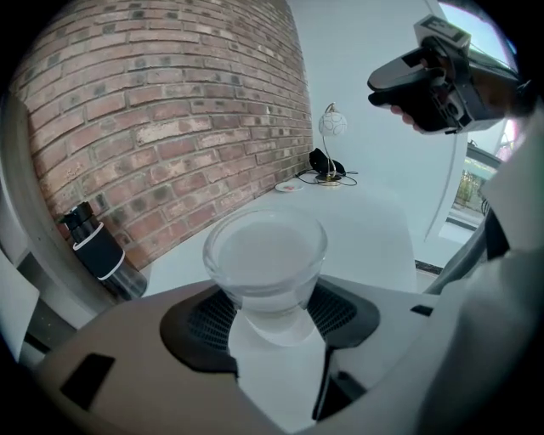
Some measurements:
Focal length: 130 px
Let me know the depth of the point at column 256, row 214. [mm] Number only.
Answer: 79
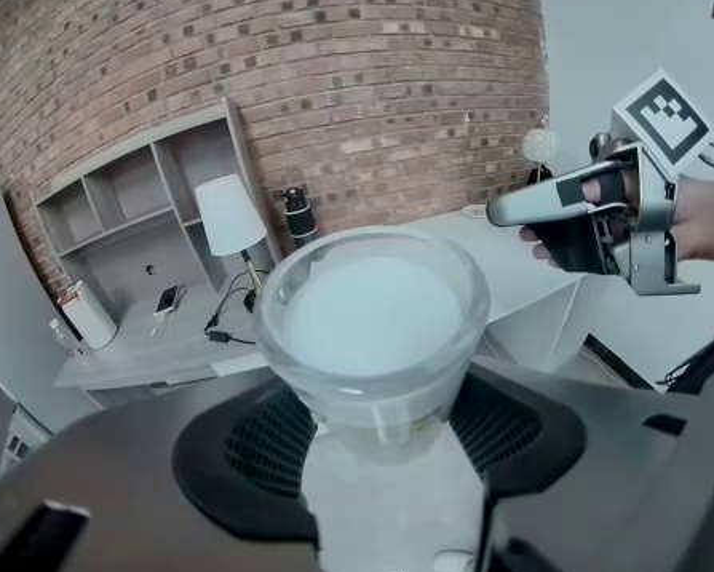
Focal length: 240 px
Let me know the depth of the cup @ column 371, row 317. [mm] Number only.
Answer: 66
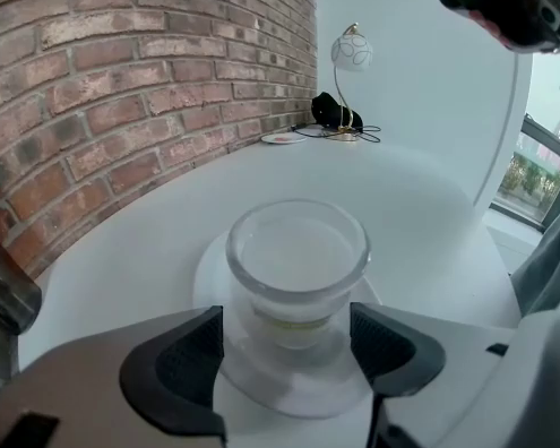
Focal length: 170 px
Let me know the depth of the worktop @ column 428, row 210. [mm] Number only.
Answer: 215
